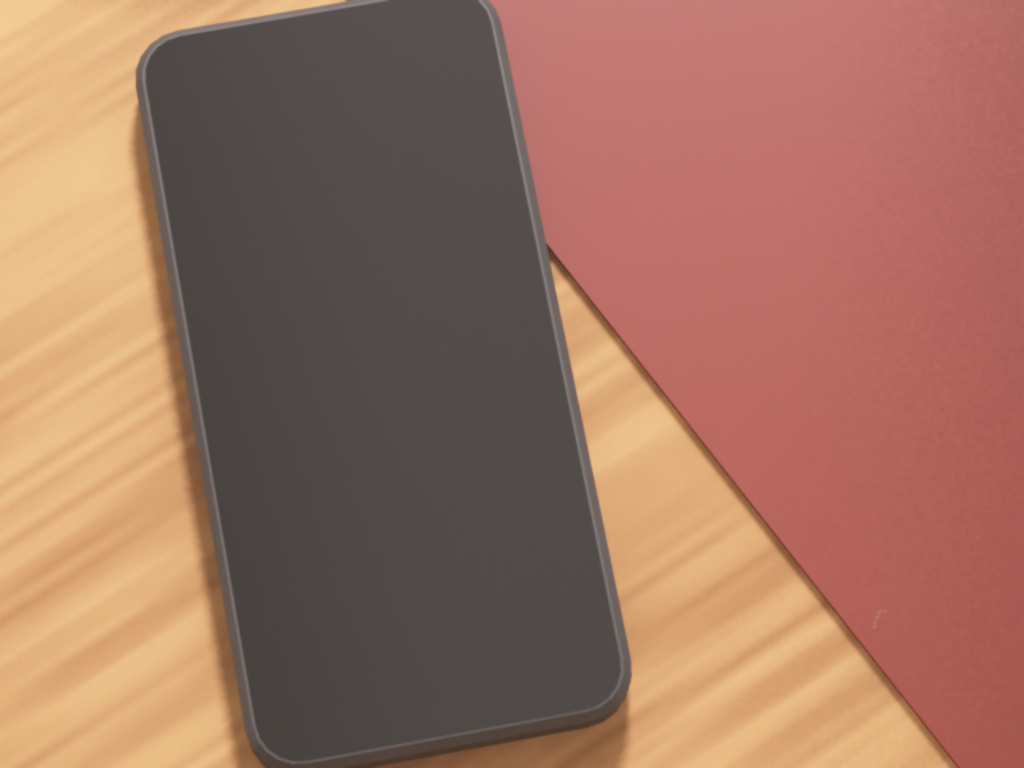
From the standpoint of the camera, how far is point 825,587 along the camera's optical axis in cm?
65.3

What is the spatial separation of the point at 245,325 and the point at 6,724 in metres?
0.08

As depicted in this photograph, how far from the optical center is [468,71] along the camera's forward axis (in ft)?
2.21

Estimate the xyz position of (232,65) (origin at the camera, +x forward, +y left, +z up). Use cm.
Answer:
(67.3, 5.2, 5.9)

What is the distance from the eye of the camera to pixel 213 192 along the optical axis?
666 millimetres

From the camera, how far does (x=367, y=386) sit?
0.66 meters

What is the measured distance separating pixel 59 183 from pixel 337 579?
96 mm

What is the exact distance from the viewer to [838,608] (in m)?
0.65

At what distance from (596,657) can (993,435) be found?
8.6cm

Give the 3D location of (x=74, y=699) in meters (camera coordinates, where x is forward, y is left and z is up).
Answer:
(0.647, 0.078, -0.056)

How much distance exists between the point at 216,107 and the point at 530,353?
2.96 inches

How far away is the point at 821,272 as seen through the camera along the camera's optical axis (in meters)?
0.67

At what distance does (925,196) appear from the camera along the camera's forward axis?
675mm

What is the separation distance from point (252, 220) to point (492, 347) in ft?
0.17

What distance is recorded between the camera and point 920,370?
665 millimetres

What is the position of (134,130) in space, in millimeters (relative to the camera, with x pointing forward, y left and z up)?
(680, 71, 48)

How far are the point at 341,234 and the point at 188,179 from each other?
1.19 inches

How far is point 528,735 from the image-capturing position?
0.64m
